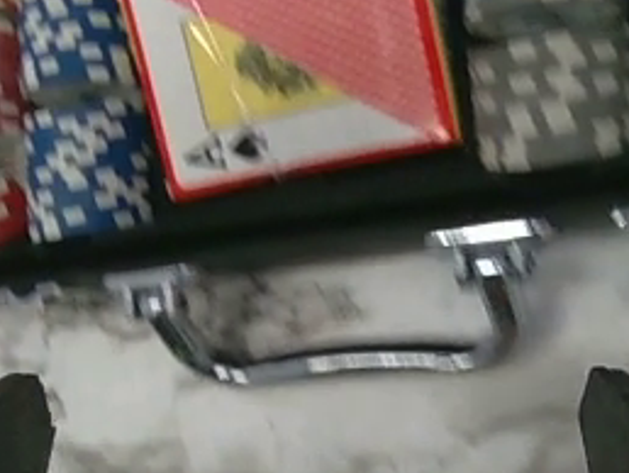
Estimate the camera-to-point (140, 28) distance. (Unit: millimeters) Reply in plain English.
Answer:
Estimated at 281 millimetres.
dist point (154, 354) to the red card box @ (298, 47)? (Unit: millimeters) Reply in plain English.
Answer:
Looks like 118 millimetres.
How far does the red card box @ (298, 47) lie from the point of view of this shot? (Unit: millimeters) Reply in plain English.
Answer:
It's roughly 265 millimetres from the lens.
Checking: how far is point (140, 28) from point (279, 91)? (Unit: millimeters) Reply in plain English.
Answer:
Somewhere around 47 millimetres.
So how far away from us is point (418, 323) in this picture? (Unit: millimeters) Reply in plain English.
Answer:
277 millimetres, roughly.
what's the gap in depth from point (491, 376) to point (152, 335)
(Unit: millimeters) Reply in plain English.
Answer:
by 55 millimetres
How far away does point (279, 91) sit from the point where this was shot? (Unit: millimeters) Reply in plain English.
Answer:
269 millimetres.
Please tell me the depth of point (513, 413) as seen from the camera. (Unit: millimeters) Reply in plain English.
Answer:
Looks like 263 millimetres.
